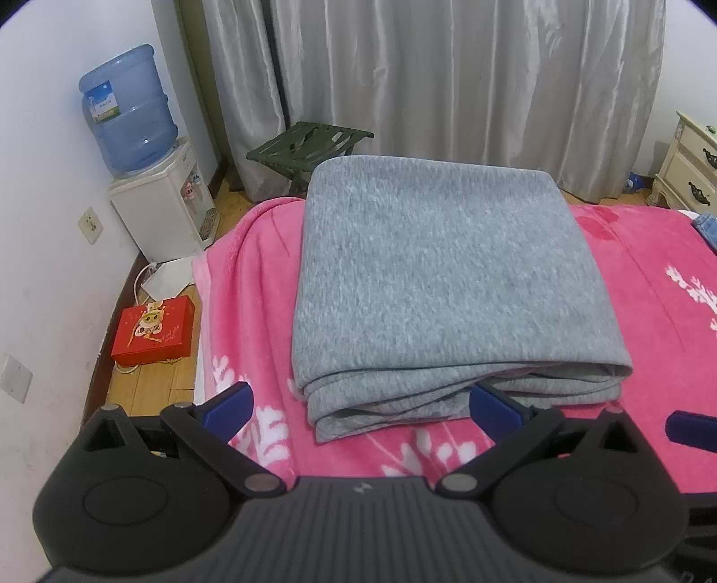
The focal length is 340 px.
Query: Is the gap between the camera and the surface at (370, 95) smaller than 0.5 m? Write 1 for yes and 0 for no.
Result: 0
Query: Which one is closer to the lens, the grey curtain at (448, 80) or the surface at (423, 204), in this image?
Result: The surface at (423, 204) is closest.
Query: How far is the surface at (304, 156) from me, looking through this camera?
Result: Close to 0.824 m.
